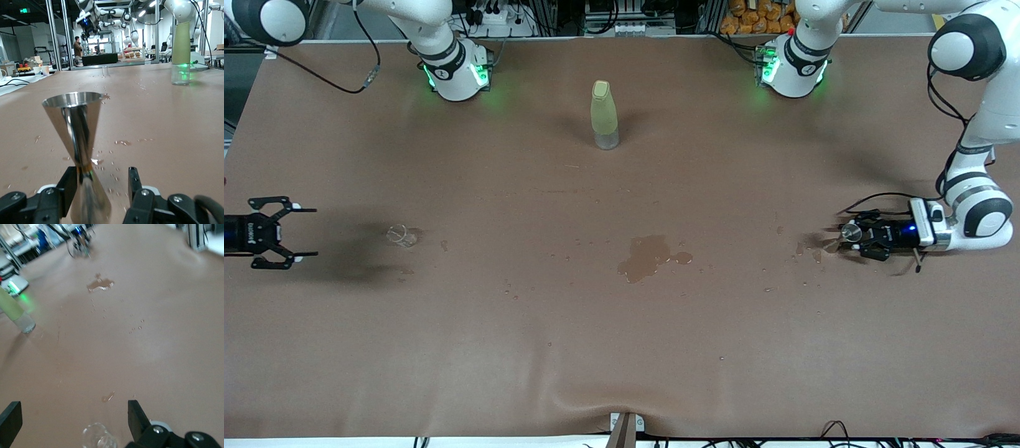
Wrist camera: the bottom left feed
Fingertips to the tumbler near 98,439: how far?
26.5 cm.
